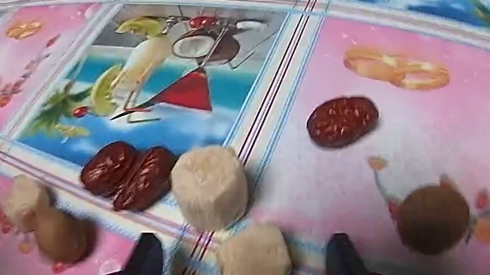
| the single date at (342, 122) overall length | 3 cm. |
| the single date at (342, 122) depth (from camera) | 14 cm. |
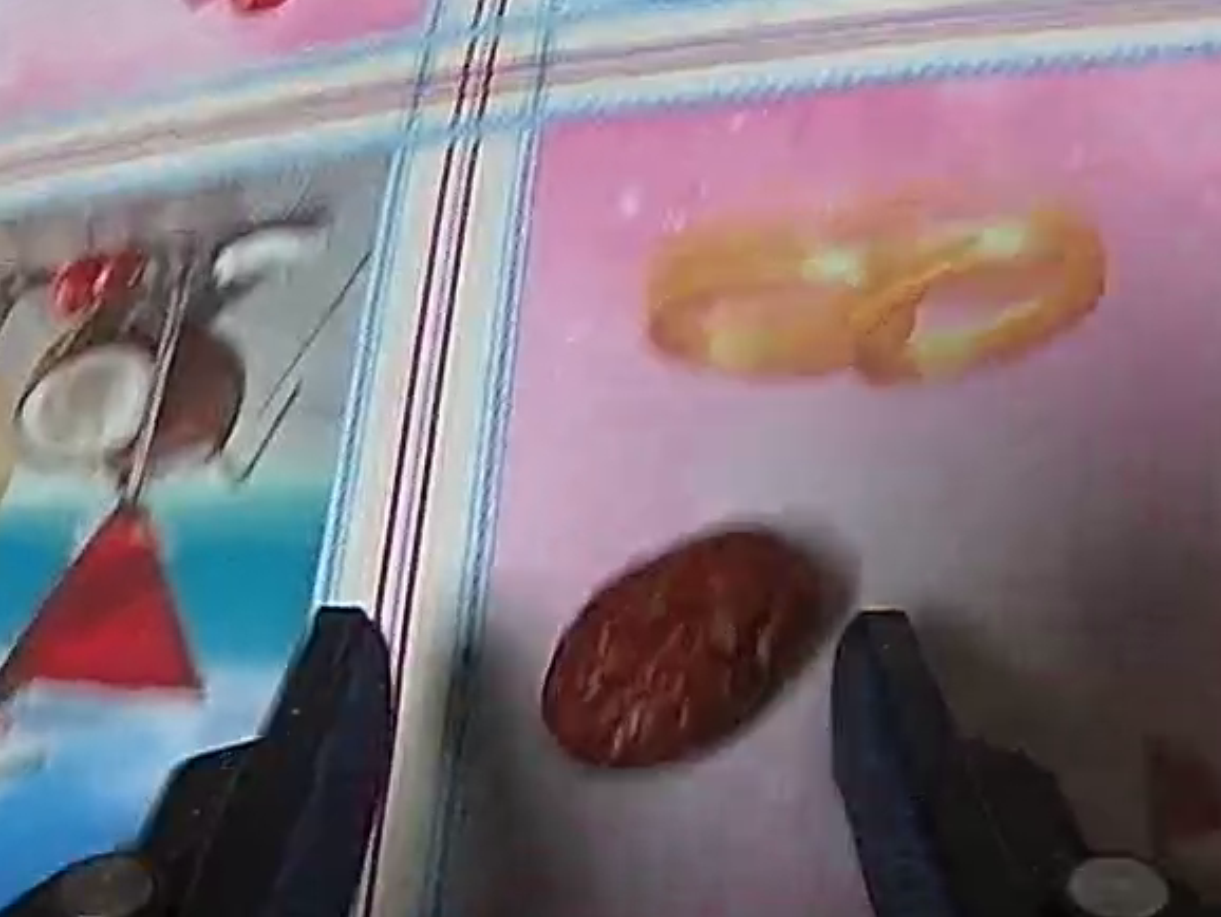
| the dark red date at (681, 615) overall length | 3 cm. |
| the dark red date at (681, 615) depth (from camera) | 13 cm. |
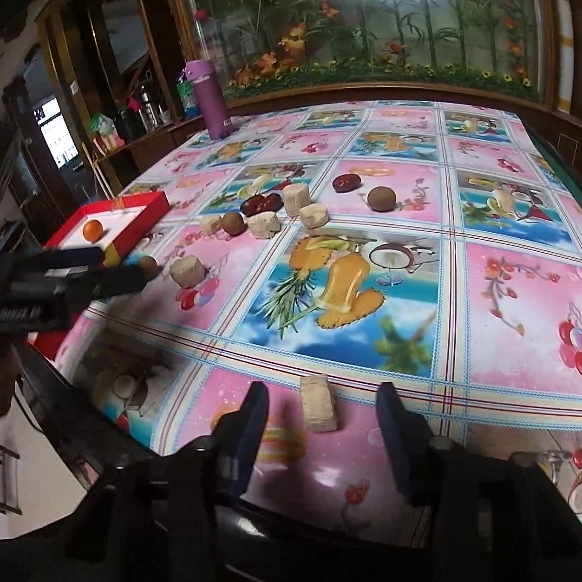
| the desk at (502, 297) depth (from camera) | 16 cm. |
